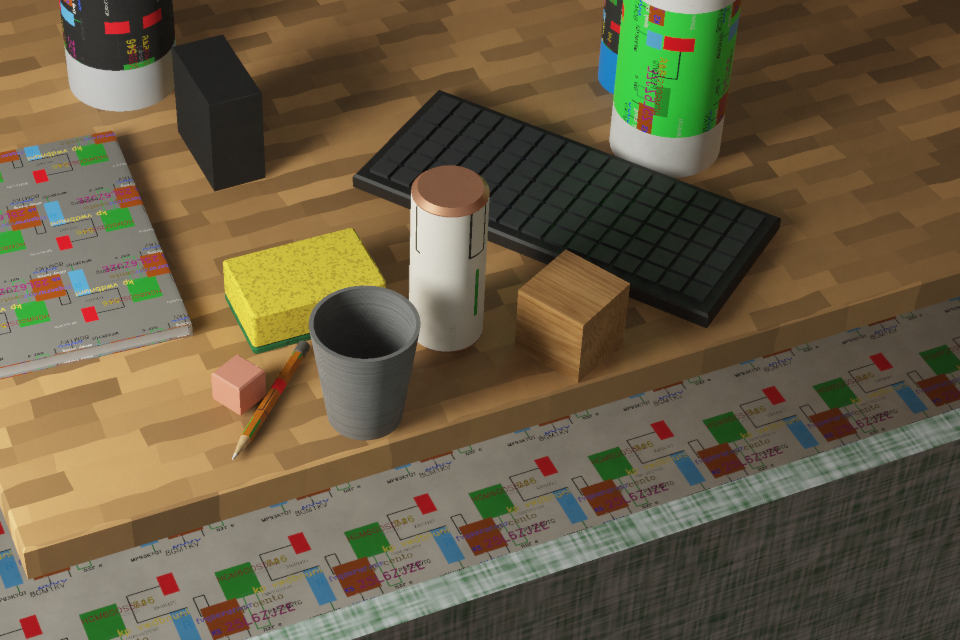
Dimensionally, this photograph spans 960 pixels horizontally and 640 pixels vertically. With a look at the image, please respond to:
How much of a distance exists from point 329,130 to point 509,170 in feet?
0.51

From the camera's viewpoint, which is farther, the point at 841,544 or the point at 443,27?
the point at 443,27

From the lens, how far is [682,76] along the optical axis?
1.58m

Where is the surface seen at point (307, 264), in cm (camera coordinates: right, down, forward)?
(-12.3, -4.0, 149.9)

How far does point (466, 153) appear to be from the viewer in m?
1.63

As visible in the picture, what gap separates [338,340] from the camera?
4.686ft

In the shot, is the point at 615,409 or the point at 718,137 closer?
the point at 718,137

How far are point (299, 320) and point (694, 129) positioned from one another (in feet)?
1.16

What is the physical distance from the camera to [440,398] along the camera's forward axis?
1459 millimetres

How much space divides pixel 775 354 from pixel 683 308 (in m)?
1.38

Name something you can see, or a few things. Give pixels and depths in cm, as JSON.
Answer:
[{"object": "keyboard", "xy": [582, 205], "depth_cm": 158.9}, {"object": "block", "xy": [571, 315], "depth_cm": 144.3}]

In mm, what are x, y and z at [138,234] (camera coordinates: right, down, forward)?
(-252, -63, 1555)

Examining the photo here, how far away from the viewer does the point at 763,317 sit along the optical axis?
5.023 ft

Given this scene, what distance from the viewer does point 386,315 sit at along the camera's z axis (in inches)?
55.95

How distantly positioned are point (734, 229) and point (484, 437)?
0.26 m

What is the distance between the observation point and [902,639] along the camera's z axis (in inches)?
49.81

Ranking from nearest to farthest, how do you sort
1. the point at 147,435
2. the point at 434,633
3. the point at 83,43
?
the point at 434,633
the point at 147,435
the point at 83,43

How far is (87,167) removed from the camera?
1609 millimetres
